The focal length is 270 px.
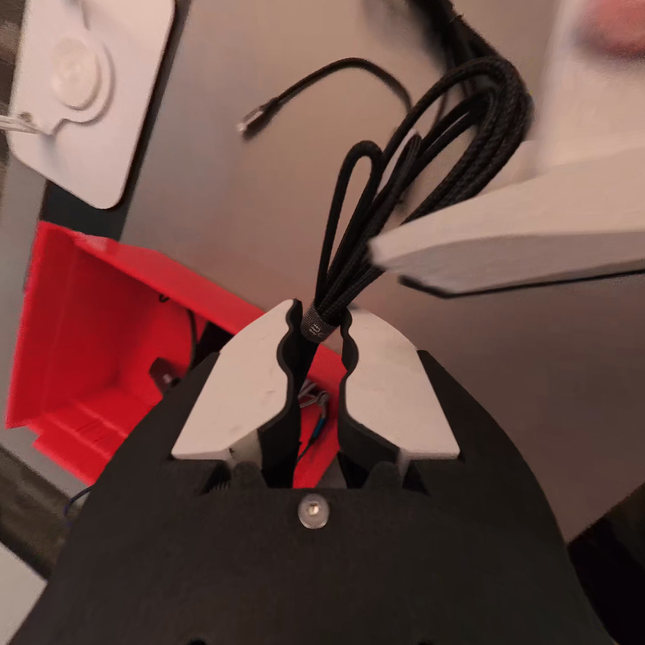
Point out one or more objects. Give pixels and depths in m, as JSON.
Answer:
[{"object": "red bin", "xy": [104, 331], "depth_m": 0.302}, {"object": "metal plug", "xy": [255, 120], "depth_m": 0.250}]

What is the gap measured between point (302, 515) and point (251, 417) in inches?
1.10

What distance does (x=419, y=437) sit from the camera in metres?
0.07

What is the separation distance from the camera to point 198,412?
7.3 centimetres

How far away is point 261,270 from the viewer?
0.29 m

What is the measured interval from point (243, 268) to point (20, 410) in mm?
255

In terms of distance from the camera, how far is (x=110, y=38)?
270 mm

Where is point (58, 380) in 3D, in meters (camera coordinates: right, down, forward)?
(-0.276, 0.061, 0.283)

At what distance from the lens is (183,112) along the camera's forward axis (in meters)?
0.27

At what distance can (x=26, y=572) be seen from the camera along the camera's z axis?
1747 mm

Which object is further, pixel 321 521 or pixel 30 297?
pixel 30 297

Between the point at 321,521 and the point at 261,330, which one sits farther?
the point at 261,330

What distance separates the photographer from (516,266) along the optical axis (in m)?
0.05

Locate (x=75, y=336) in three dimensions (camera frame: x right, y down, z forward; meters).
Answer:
(-0.251, 0.014, 0.275)

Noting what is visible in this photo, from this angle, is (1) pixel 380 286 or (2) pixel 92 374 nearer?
(1) pixel 380 286

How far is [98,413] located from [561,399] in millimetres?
477

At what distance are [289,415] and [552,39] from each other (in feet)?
1.05

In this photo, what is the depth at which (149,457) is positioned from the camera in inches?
2.46
